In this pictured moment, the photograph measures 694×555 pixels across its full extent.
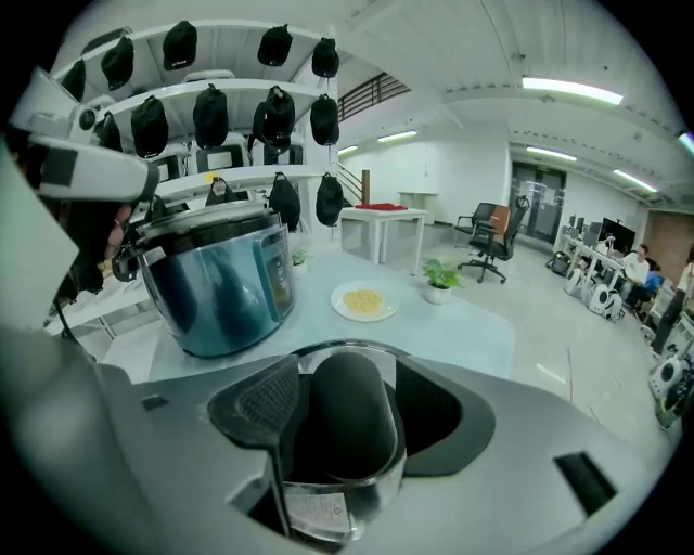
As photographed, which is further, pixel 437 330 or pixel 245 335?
pixel 437 330

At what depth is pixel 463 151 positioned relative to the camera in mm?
2641

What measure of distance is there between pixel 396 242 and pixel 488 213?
1930 millimetres

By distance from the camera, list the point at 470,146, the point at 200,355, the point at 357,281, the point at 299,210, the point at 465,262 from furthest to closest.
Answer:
the point at 470,146, the point at 465,262, the point at 299,210, the point at 357,281, the point at 200,355

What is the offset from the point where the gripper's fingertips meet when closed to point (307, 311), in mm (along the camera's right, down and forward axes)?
(-68, 22, 220)

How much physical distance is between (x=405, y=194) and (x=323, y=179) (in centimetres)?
393.2

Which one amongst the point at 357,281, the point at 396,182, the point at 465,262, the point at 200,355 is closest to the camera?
the point at 200,355

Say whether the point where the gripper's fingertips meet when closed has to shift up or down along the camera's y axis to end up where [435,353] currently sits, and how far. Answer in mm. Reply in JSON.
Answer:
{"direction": "down", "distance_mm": 72}

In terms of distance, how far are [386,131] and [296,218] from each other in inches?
191.76

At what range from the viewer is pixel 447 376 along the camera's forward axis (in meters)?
0.064

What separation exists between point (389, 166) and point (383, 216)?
4.005 m

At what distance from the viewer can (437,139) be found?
2927mm

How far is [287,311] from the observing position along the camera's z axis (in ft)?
0.891

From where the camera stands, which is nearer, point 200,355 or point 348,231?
point 200,355

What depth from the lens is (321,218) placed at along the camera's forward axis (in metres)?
0.833

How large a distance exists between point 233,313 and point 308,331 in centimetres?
13.2

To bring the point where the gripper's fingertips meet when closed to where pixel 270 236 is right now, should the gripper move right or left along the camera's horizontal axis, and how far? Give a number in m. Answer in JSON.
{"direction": "left", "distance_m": 0.091}

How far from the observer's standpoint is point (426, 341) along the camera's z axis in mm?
248

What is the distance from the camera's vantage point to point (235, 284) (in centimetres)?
17.9

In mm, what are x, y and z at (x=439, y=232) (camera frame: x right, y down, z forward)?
(2269, -1005, 3483)

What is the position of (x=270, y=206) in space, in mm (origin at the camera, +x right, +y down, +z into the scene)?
(-319, -299, 649)

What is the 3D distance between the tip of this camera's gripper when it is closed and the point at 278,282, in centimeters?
16.3

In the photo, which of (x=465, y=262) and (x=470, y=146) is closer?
(x=465, y=262)

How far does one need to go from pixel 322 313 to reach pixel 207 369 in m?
0.224

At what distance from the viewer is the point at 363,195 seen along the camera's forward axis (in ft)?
12.961

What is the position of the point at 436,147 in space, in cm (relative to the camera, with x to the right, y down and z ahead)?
(223.1, -306.2, 303.5)

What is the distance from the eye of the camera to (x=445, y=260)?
232.7cm
